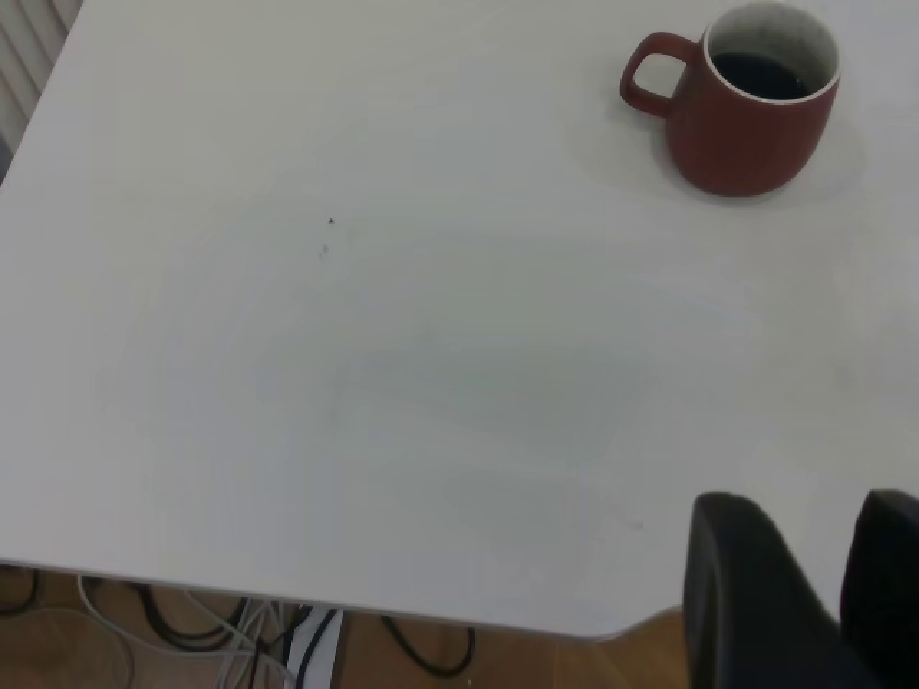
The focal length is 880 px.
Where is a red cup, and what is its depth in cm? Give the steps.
Location: (738, 142)
Endpoints: (667, 126), (839, 72)
Size in the image = √((839 − 667)² + (126 − 72)²) = 180 px
True size ≈ 10.7 cm
Depth = focal length × true size / size in the image = 880 × 10.7 / 180 = 52.3 cm
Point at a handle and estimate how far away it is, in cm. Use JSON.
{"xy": [668, 43], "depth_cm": 54.7}
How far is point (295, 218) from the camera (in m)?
0.569
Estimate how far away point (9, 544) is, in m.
0.485
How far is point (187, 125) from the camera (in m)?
0.599
